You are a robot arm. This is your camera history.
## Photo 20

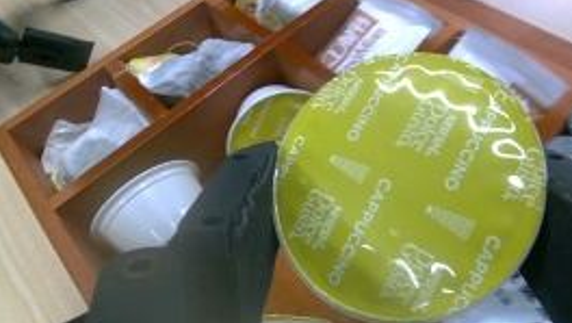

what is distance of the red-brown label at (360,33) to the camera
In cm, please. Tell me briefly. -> Depth: 24 cm.
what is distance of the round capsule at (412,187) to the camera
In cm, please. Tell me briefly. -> Approximately 8 cm.
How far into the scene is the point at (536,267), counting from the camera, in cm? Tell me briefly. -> Somewhere near 8 cm.
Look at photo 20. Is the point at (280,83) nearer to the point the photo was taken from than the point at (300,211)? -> No.
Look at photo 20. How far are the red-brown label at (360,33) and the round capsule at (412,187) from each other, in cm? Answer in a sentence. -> That's roughly 17 cm.
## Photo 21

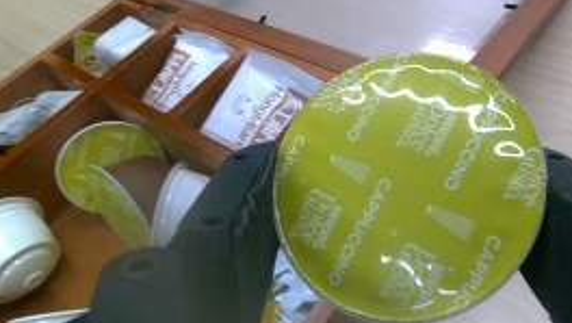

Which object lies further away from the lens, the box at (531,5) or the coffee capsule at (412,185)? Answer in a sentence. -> The box, it's more distant.
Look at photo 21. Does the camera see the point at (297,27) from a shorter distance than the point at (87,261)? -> No.
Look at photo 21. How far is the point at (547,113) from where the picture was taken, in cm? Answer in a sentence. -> It's roughly 25 cm from the lens.
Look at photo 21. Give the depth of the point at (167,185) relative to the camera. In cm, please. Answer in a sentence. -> It's about 22 cm away.
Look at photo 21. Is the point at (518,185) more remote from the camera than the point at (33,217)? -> No.
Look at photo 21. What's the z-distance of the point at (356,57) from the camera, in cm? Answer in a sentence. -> It's roughly 25 cm from the lens.
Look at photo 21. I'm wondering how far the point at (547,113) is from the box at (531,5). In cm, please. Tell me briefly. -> Best guess: 7 cm.
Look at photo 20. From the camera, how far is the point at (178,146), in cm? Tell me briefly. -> Maybe 23 cm.
